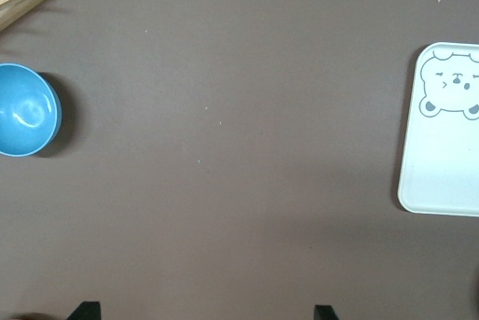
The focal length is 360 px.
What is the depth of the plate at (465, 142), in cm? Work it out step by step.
Actual span ≈ 26.9 cm
Opposite edges: (461, 214), (471, 45)
Span in the image = √((471 - 461)² + (214 - 45)²) = 169 px
Depth = focal length × actual span / span in the image = 360 × 26.9 / 169 = 57.3 cm
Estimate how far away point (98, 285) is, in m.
0.628
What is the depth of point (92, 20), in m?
0.555
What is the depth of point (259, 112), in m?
0.576
